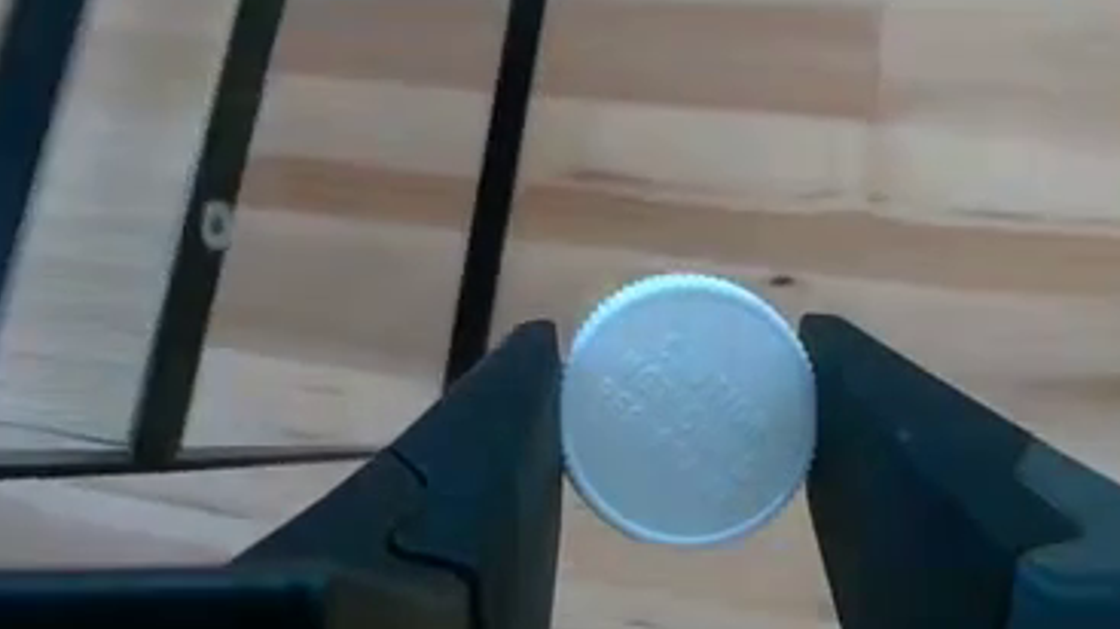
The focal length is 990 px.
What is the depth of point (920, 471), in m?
0.072
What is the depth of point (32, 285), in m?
0.150
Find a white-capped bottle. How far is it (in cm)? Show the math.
Location: (688, 407)
Edges: (688, 276), (688, 545)
Span in the image = 545 - 276 = 269 px
Actual span: about 2.6 cm
Distance from the camera = focal length * actual span / span in the image = 990 * 2.6 / 269 = 9.6 cm
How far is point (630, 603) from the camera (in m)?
0.265
